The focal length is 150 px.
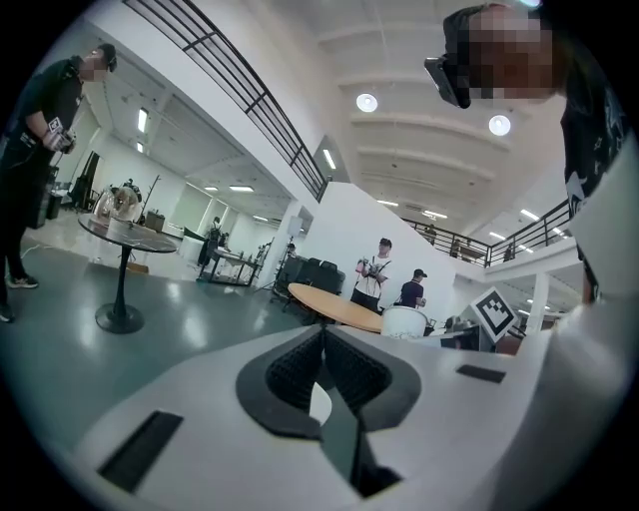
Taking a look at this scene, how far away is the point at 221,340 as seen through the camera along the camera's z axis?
3.099 feet

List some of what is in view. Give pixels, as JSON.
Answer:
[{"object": "black pedestal table", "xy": [122, 240]}]

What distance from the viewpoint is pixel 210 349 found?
80.8 centimetres

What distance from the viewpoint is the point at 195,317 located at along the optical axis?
39.83 inches

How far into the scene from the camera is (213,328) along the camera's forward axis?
101.3 centimetres

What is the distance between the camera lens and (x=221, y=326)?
3.578 ft

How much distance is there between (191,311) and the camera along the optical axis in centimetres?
106.7

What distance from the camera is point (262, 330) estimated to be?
1330 mm
